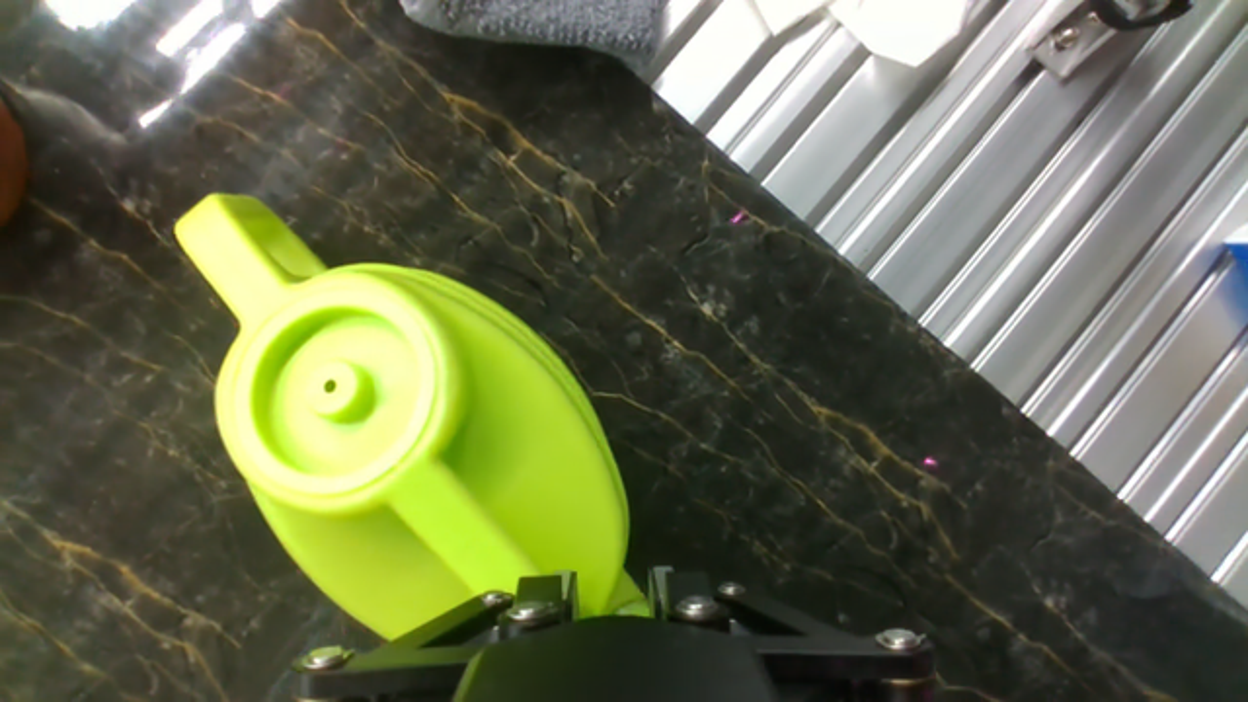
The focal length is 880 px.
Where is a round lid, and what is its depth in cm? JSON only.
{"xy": [336, 390], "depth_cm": 29.1}
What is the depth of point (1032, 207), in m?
0.501
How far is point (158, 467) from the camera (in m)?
0.441
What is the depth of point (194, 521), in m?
0.444
